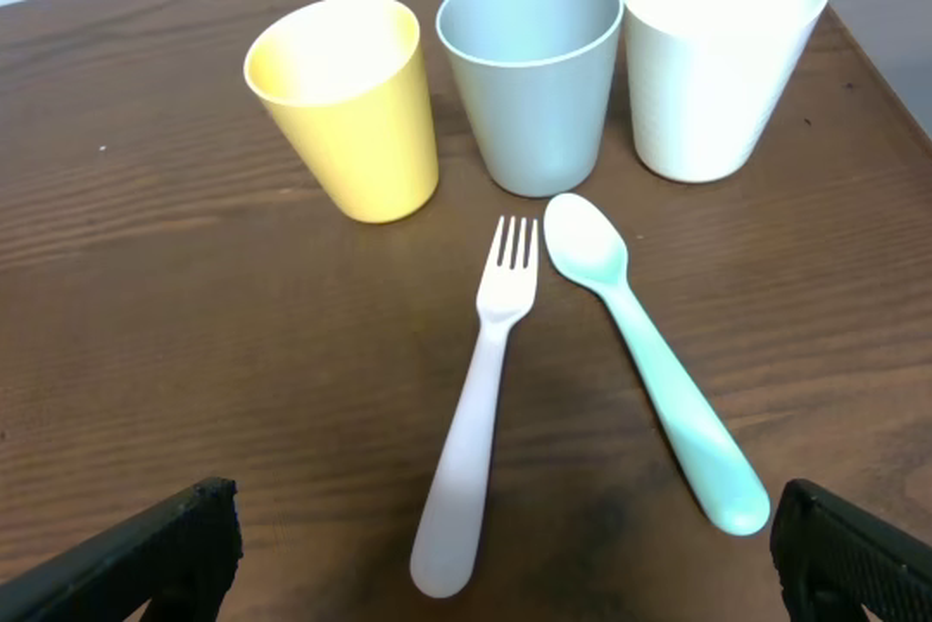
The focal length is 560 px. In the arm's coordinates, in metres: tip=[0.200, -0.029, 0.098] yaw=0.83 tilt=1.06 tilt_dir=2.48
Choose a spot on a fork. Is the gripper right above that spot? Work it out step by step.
Fork: pixel (446, 545)
Spot straight below the gripper: (536, 599)
Gap right in the picture ≈ -0.031 m
Gap up in the picture ≈ 0.016 m
Picture right, in the arm's axes = (cos(yaw), sin(yaw)) = (cos(0.83), sin(0.83)) = (0.675, 0.738)
Picture up, in the arm's axes = (-sin(yaw), cos(yaw)) = (-0.738, 0.675)
Move = gap right × picture right + gap up × picture up = -0.031 × (0.675, 0.738) + 0.016 × (-0.738, 0.675) = (-0.033, -0.012) m
New position = tip + move = (0.200, -0.029) + (-0.033, -0.012) = (0.167, -0.041) m
Distance to move = √((-0.033)² + (-0.012)²) = 0.035 m
Lined up (within 0.02 m)? 0.035 ≥ 0.02, so no
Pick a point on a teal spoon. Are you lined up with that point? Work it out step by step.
Teal spoon: pixel (587, 249)
Spot straight below the gripper: (536, 599)
Gap right in the picture ≈ 0.027 m
Gap up in the picture ≈ 0.140 m
Picture right, in the arm's axes = (cos(yaw), sin(yaw)) = (cos(0.83), sin(0.83)) = (0.675, 0.738)
Picture up, in the arm's axes = (-sin(yaw), cos(yaw)) = (-0.738, 0.675)
Move = gap right × picture right + gap up × picture up = 0.027 × (0.675, 0.738) + 0.140 × (-0.738, 0.675) = (-0.085, 0.114) m
New position = tip + move = (0.200, -0.029) + (-0.085, 0.114) = (0.115, 0.085) m
Distance to move = √((-0.085)² + 0.114²) = 0.142 m
Lined up (within 0.02 m)? 0.142 ≥ 0.02, so no
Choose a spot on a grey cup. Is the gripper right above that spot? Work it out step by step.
Grey cup: pixel (530, 45)
Spot straight below the gripper: (536, 599)
Gap right in the picture ≈ 0.007 m
Gap up in the picture ≈ 0.237 m
Picture right, in the arm's axes = (cos(yaw), sin(yaw)) = (cos(0.83), sin(0.83)) = (0.675, 0.738)
Picture up, in the arm's axes = (-sin(yaw), cos(yaw)) = (-0.738, 0.675)
Move = gap right × picture right + gap up × picture up = 0.007 × (0.675, 0.738) + 0.237 × (-0.738, 0.675) = (-0.170, 0.165) m
New position = tip + move = (0.200, -0.029) + (-0.170, 0.165) = (0.030, 0.136) m
Distance to move = √((-0.170)² + 0.165²) = 0.237 m
Lined up (within 0.02 m)? 0.237 ≥ 0.02, so no
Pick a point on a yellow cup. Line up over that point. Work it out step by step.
Yellow cup: pixel (333, 63)
Spot straight below the gripper: (536, 599)
Gap right in the picture ≈ -0.086 m
Gap up in the picture ≈ 0.220 m
Picture right, in the arm's axes = (cos(yaw), sin(yaw)) = (cos(0.83), sin(0.83)) = (0.675, 0.738)
Picture up, in the arm's axes = (-sin(yaw), cos(yaw)) = (-0.738, 0.675)
Move = gap right × picture right + gap up × picture up = -0.086 × (0.675, 0.738) + 0.220 × (-0.738, 0.675) = (-0.220, 0.085) m
New position = tip + move = (0.200, -0.029) + (-0.220, 0.085) = (-0.020, 0.056) m
Distance to move = √((-0.220)² + 0.085²) = 0.236 m
Lined up before moving (within 0.02 m)? 0.236 ≥ 0.02, so no
